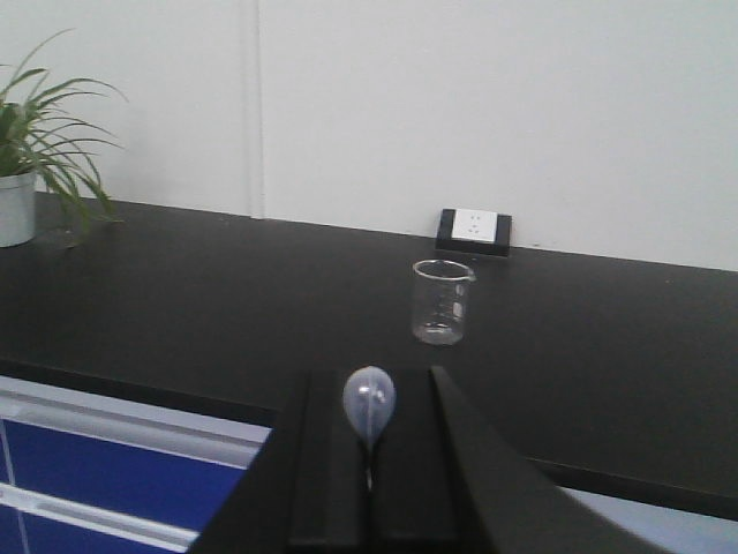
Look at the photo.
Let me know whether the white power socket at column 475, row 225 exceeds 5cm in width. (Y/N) Y
